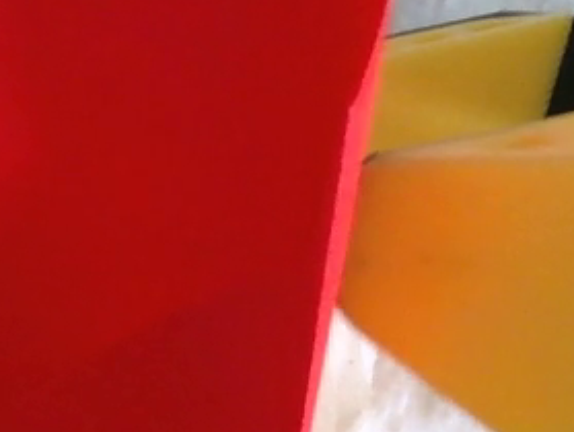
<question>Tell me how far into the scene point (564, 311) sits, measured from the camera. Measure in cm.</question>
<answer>~6.4 cm.</answer>
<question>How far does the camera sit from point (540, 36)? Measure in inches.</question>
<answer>~5.6 in.</answer>
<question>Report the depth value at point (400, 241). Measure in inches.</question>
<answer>~2.9 in.</answer>
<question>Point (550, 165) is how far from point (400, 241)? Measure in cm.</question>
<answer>~1.5 cm.</answer>
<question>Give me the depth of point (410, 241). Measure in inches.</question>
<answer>~2.9 in.</answer>
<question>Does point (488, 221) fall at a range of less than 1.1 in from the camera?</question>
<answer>Nope.</answer>
